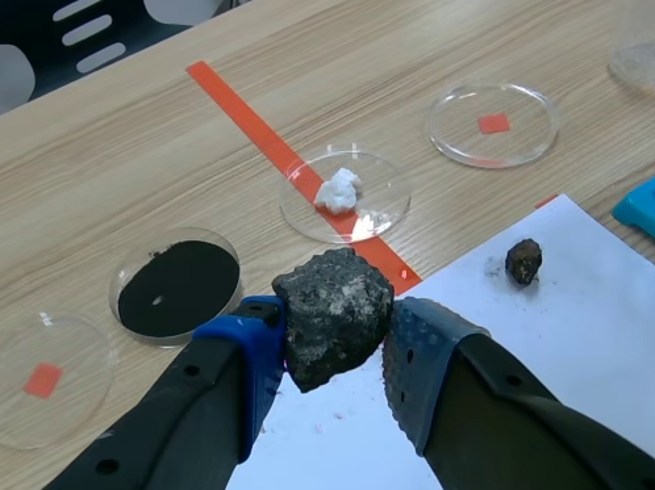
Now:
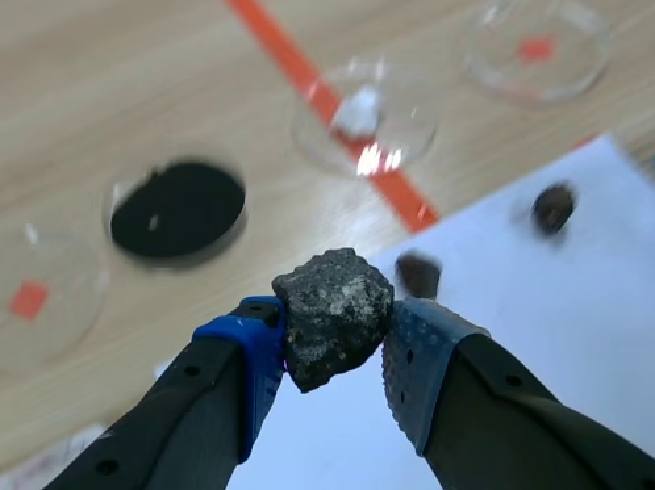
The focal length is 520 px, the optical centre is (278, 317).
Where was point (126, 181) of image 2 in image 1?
[131, 264]
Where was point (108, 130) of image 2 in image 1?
[113, 221]
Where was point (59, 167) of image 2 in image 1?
[70, 257]
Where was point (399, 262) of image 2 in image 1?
hidden
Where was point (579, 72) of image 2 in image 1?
[534, 141]
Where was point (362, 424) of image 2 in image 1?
[362, 478]
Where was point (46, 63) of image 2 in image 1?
[56, 166]
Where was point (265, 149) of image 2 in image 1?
[256, 228]
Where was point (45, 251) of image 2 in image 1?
[58, 334]
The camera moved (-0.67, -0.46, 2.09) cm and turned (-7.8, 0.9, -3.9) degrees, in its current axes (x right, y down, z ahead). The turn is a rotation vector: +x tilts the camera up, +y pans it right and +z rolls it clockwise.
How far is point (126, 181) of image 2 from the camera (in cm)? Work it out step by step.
In image 1: (131, 264)
Lens distortion: small
Corrected for the turn = (131, 264) rotated by (7.8, -0.9, 3.9) degrees = (125, 180)
Disparity in x = 125 - 126 = -1 px, too small to triangulate
Depth ≈ 33.8 cm
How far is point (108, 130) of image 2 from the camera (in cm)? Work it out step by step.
In image 1: (113, 221)
Lens distortion: small
Corrected for the turn = (113, 221) rotated by (7.8, -0.9, 3.9) degrees = (107, 133)
Disparity in y = 133 - 130 = 3 px, too small to triangulate
Depth ≈ 36.0 cm
